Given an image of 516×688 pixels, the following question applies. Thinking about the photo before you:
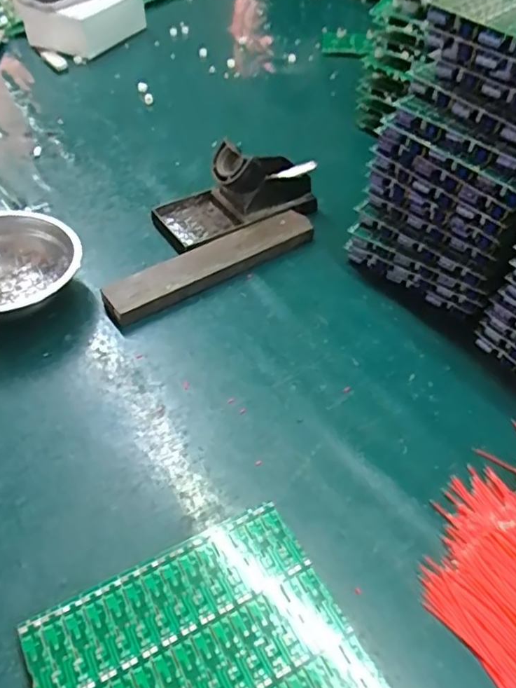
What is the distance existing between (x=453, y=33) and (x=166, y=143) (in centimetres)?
35.6

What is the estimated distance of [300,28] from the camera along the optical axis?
1.08 meters

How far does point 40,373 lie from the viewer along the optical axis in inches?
16.26

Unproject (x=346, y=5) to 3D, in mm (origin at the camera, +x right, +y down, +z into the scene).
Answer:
(156, -594, 988)

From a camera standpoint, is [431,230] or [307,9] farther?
[307,9]

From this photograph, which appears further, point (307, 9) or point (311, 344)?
point (307, 9)

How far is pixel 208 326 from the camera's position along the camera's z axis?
0.45 m

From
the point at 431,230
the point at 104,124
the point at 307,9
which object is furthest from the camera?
the point at 307,9

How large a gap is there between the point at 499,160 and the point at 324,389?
0.20 meters

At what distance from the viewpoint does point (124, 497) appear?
349mm

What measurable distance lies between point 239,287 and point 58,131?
326 mm

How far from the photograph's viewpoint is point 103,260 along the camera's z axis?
0.51 meters

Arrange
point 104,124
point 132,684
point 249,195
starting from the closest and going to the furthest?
point 132,684 < point 249,195 < point 104,124

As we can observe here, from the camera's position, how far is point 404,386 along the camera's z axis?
0.42 meters

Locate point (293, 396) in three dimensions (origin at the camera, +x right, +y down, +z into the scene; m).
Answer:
(0.026, 0.039, 0.408)

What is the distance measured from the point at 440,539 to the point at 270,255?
10.80 inches

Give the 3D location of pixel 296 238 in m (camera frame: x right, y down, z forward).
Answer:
(0.035, -0.096, 0.512)

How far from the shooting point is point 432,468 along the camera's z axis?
1.221ft

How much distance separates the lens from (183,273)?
18.42 inches

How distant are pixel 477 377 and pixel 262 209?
0.24m

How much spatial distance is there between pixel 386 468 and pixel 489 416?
95 mm

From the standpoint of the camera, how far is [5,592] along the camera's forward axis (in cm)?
30.6

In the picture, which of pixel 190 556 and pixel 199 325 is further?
pixel 199 325
